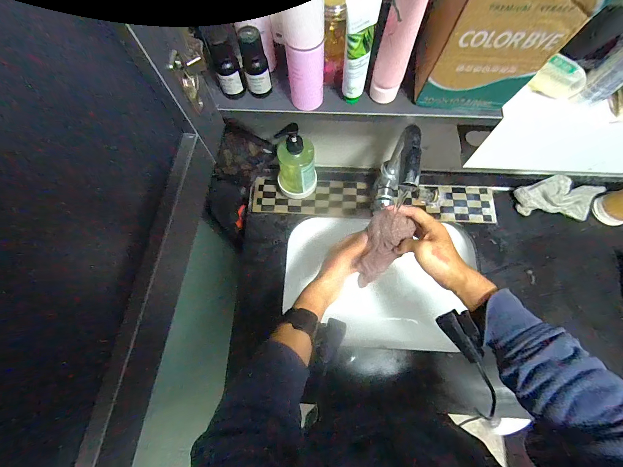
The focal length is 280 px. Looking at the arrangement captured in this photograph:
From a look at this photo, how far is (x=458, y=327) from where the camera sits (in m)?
0.400

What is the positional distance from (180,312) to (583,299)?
0.851 metres

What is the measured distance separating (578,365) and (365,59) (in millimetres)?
401

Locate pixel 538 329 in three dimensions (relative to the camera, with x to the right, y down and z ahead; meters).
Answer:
(0.270, 0.114, 0.336)

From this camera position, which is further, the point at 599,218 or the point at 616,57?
the point at 599,218

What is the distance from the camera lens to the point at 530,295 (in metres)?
0.616

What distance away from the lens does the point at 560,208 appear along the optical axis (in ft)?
2.152

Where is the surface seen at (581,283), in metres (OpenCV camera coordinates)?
(0.595, 0.110, 0.620)

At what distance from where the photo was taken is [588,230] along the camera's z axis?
0.656 m

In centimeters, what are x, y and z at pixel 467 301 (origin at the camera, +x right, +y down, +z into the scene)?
(22.5, 9.9, 40.8)

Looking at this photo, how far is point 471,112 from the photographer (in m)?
0.337

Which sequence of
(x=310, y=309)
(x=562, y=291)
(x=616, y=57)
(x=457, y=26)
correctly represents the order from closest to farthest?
(x=457, y=26) < (x=616, y=57) < (x=310, y=309) < (x=562, y=291)

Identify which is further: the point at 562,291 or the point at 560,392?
the point at 562,291

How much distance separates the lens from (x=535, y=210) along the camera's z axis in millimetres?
664

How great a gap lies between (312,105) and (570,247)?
0.685 metres

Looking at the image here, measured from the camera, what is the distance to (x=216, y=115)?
33.8cm

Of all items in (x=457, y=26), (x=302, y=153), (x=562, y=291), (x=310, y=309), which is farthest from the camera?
(x=562, y=291)

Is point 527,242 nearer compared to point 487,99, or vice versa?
point 487,99

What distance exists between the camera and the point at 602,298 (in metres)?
0.609

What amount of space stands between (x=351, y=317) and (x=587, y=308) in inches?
19.74

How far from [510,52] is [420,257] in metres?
0.268

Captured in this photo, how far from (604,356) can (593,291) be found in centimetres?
13.3

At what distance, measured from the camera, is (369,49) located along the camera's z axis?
286mm
